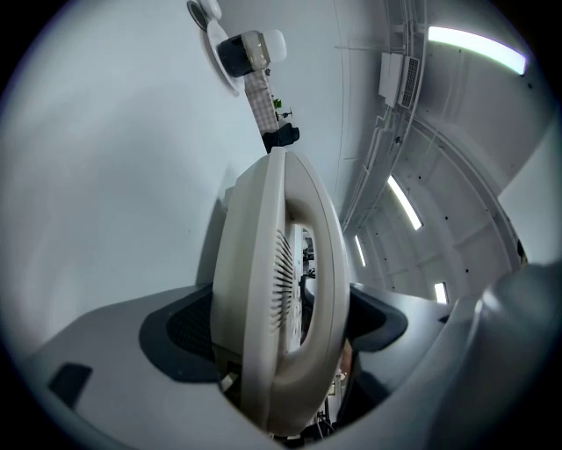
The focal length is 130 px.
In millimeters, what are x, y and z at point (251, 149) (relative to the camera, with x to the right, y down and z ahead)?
(-58, -142, 237)

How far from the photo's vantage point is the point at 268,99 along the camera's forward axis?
1091 mm

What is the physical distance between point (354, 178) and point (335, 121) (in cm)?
189.2

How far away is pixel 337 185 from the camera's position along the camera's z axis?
12.312 ft

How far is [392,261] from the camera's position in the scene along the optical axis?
125.96 inches

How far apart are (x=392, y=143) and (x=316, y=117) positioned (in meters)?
1.601

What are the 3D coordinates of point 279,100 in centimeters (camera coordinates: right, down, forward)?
(-2.4, -170.5, 147.4)

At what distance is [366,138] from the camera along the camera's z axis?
2.448 metres

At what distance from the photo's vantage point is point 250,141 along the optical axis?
0.235m

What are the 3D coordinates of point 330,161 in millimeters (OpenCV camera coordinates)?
(1229, -1531, 3043)

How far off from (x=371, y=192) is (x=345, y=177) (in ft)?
2.836

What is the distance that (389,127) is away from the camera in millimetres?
1726

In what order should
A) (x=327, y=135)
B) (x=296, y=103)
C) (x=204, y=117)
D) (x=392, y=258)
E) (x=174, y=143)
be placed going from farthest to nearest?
(x=392, y=258)
(x=327, y=135)
(x=296, y=103)
(x=204, y=117)
(x=174, y=143)

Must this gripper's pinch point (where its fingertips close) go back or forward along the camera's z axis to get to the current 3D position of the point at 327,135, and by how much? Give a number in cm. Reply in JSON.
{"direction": "forward", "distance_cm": 234.9}

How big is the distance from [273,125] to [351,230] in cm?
486.2

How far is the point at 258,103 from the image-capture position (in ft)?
3.647

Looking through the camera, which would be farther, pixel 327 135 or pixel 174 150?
pixel 327 135

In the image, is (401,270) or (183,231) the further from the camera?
(401,270)

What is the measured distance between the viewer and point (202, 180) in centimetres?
9.6

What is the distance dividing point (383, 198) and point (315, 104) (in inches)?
119.03

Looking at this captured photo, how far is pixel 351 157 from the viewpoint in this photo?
2.945 m

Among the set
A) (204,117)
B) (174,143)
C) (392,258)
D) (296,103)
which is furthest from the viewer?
(392,258)

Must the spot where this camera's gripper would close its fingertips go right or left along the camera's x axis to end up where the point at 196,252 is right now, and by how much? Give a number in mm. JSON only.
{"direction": "left", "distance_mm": 66}

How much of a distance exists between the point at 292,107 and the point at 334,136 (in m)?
1.095

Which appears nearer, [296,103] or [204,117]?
[204,117]

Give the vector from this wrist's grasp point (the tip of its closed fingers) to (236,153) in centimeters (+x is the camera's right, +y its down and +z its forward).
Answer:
(-7.0, -15.0, 5.9)

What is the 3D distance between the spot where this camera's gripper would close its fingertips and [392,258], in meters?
4.608
